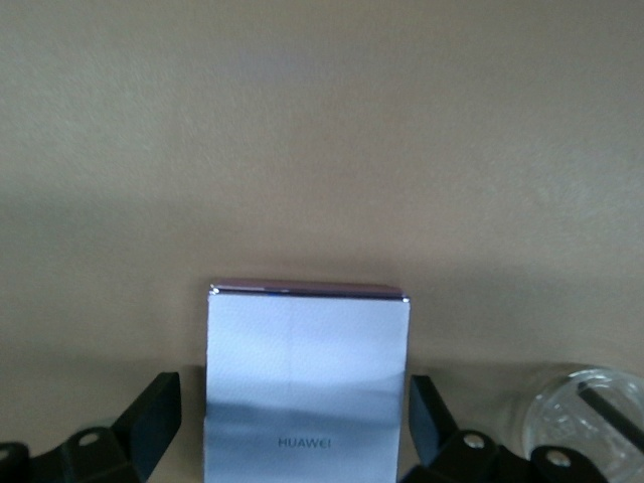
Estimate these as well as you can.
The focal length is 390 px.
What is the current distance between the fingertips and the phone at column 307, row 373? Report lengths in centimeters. 2.0 cm.
